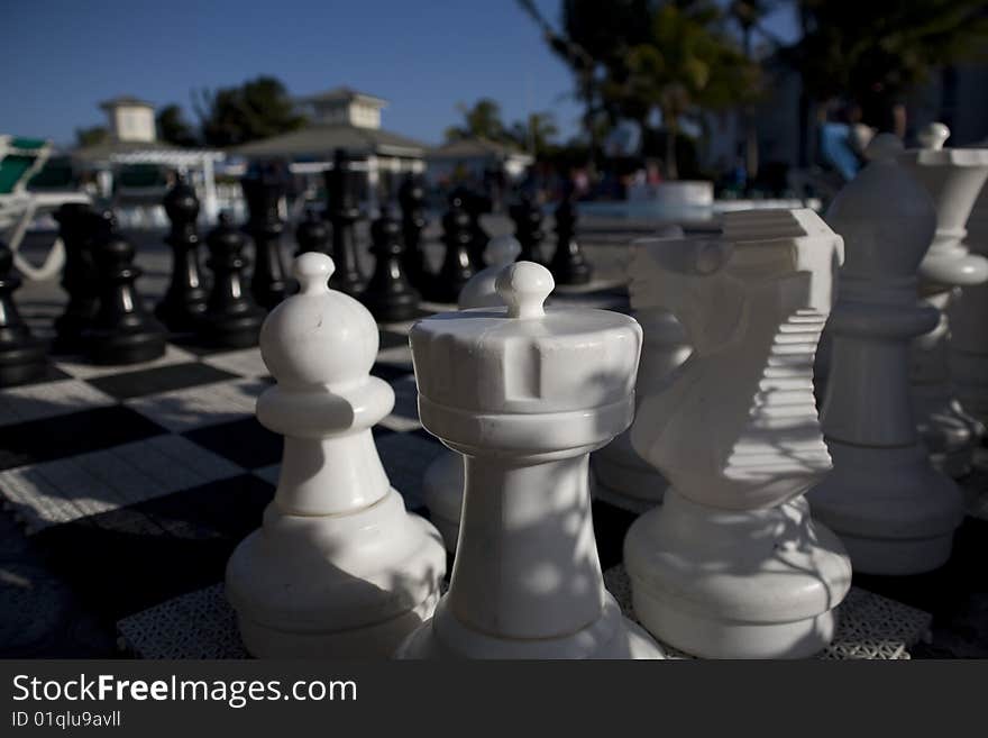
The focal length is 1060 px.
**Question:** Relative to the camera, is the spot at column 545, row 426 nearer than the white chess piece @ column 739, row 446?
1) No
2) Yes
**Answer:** 2

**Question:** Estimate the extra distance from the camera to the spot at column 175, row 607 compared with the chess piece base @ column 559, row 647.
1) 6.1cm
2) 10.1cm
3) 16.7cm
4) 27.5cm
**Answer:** 4

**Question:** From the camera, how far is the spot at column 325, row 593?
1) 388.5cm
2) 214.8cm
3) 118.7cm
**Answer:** 3

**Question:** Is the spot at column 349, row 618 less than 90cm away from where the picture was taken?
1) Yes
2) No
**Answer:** 2

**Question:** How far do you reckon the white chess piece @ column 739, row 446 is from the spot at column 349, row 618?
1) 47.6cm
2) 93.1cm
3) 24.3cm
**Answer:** 1

